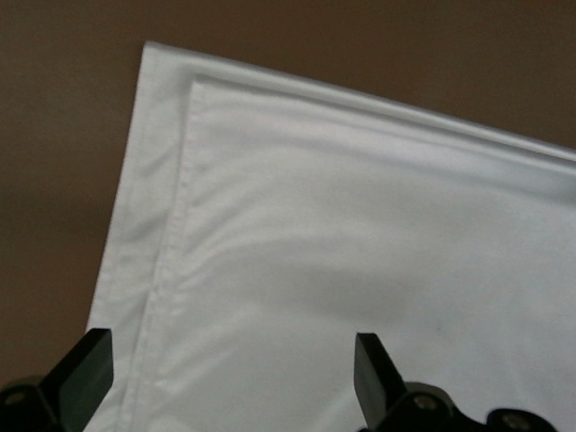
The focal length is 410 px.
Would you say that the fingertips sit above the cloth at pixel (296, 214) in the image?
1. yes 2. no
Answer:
2
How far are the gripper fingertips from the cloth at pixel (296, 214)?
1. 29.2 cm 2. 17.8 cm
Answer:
2
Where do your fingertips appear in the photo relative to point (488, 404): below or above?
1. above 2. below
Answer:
1
